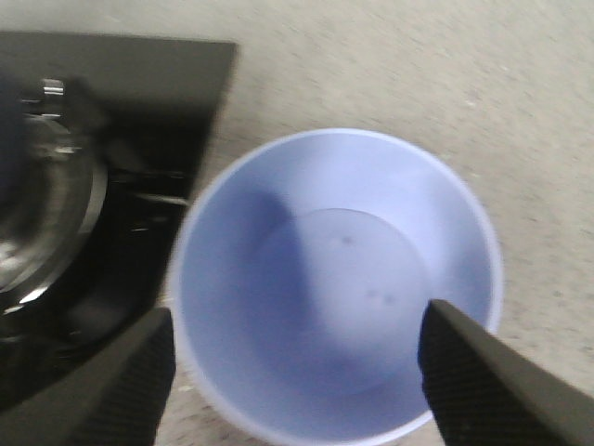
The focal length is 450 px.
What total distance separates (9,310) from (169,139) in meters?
0.151

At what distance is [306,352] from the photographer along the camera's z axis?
0.827 ft

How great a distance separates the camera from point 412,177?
24.0 centimetres

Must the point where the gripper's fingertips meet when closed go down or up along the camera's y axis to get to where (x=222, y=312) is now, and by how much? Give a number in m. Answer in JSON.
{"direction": "down", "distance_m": 0.021}

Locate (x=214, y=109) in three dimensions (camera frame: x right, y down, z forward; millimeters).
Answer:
(-65, -79, 344)

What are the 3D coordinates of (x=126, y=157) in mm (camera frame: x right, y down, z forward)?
(-127, -41, 333)

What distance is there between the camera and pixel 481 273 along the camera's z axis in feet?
0.675

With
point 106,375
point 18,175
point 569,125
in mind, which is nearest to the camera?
point 106,375

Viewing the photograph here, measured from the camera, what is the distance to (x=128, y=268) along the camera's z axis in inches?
11.65

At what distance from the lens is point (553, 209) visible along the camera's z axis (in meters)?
0.285

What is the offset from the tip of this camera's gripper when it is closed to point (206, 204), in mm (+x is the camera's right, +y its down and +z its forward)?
(-49, -36, 117)

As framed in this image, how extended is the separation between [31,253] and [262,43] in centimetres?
23.2

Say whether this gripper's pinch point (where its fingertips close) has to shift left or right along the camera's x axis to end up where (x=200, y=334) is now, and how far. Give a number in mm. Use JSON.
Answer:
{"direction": "left", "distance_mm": 48}

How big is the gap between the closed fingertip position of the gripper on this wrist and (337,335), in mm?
146

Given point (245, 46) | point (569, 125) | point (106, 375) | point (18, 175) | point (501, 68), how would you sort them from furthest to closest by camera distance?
point (245, 46) → point (501, 68) → point (569, 125) → point (18, 175) → point (106, 375)

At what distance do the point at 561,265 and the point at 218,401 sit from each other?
210mm

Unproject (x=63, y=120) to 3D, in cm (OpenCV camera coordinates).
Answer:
(-16.9, -6.6, 32.6)

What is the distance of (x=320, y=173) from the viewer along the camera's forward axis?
26.6cm

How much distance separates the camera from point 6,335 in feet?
0.934

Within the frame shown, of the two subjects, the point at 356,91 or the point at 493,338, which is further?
the point at 356,91

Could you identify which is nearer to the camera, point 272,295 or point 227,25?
point 272,295

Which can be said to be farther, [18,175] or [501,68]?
[501,68]

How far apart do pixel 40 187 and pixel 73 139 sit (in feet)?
0.139

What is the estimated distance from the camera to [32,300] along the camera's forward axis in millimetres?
287

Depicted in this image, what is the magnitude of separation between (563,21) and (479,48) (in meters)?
0.069

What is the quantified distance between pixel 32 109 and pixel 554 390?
1.029ft

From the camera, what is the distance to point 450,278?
0.227 metres
